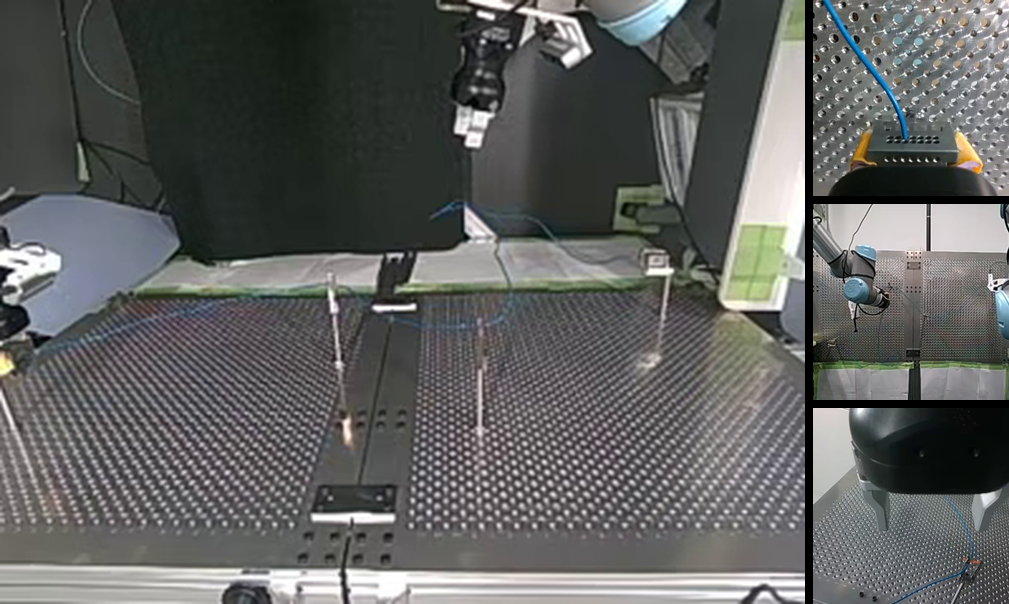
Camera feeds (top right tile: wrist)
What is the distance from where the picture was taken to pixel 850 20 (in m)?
0.230

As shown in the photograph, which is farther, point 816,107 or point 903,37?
point 816,107

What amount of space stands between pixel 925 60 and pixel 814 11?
112 mm

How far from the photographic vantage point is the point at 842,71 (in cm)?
24.8

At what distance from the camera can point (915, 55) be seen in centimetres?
24.2

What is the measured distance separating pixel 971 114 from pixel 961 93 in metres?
0.027

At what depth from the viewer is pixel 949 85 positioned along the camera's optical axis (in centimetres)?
25.3

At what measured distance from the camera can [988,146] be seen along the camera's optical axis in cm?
28.1

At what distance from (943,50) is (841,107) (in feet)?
0.403

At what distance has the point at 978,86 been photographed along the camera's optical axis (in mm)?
254

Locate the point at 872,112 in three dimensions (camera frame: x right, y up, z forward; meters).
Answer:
(-0.042, -0.016, 0.265)

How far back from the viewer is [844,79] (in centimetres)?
25.2

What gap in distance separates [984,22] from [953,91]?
0.237ft

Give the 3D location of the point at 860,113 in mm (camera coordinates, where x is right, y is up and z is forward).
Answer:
(-56, -17, 267)

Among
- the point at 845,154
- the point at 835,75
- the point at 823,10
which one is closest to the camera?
the point at 823,10

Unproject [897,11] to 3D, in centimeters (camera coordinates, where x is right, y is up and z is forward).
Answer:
(-1.2, 7.8, 22.7)

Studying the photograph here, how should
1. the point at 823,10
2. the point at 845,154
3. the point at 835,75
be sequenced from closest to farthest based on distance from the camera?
the point at 823,10, the point at 835,75, the point at 845,154

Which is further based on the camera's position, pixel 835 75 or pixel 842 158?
pixel 842 158

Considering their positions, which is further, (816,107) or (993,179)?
(993,179)

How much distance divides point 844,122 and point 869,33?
10.1 cm

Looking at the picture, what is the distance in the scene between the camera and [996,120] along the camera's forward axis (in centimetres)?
26.9

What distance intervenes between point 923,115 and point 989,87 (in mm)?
75

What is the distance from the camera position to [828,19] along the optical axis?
229mm
